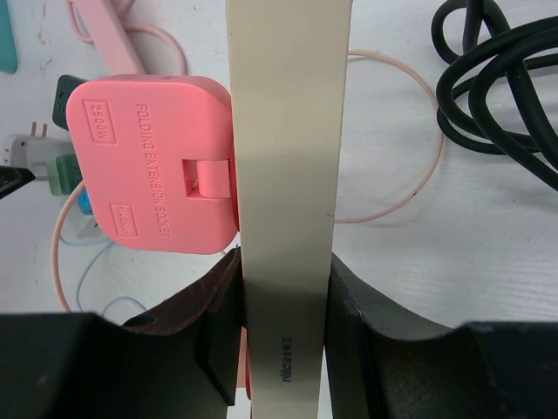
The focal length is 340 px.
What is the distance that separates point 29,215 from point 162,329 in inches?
22.41

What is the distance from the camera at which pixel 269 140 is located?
9.2 centimetres

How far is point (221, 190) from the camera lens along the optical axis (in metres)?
0.12

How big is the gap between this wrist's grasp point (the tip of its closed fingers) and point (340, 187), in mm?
149

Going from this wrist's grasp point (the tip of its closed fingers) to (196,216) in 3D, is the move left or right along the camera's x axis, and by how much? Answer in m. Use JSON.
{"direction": "left", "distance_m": 0.031}

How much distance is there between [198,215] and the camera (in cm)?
12.4

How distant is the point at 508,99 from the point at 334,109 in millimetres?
201

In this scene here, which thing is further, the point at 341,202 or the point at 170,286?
the point at 170,286

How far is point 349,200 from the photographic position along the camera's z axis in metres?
0.28

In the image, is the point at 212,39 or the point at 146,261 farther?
the point at 146,261

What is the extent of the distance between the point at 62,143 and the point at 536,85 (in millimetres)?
461

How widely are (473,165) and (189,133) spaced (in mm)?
208

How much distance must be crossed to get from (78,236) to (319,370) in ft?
1.42

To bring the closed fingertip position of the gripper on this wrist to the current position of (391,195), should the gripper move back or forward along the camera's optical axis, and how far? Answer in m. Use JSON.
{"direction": "forward", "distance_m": 0.117}

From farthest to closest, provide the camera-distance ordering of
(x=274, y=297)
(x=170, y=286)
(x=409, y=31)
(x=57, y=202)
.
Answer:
(x=57, y=202) → (x=170, y=286) → (x=409, y=31) → (x=274, y=297)

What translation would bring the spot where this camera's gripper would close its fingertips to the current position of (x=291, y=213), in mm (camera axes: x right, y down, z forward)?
(3, -18, -48)

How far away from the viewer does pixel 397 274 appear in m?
0.27

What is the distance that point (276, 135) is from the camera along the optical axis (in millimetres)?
91

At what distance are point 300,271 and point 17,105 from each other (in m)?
0.59

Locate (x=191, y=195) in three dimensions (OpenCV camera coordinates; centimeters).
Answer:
(-3.4, -0.7, 12.2)

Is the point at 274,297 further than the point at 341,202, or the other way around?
the point at 341,202

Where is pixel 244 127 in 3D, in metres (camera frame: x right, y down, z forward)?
(-0.011, -0.023, 0.091)

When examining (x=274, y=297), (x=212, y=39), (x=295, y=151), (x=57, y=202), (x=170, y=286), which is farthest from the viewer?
(x=57, y=202)

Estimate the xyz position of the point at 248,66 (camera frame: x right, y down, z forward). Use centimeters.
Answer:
(-0.9, -3.6, 8.4)

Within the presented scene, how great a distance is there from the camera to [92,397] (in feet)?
0.12

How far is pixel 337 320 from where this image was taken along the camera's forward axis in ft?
0.35

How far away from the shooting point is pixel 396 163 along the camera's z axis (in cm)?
26.3
